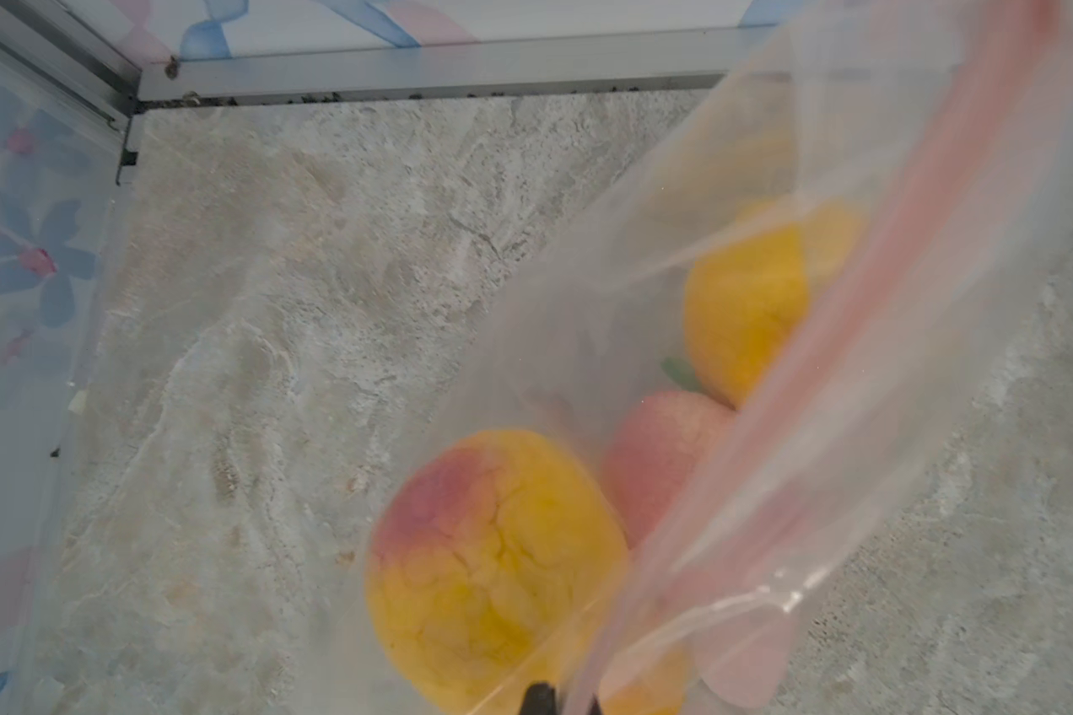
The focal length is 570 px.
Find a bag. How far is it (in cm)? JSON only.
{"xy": [520, 563], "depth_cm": 13.9}
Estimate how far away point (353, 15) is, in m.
0.27
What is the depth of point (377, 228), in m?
0.26
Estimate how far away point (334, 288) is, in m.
0.26
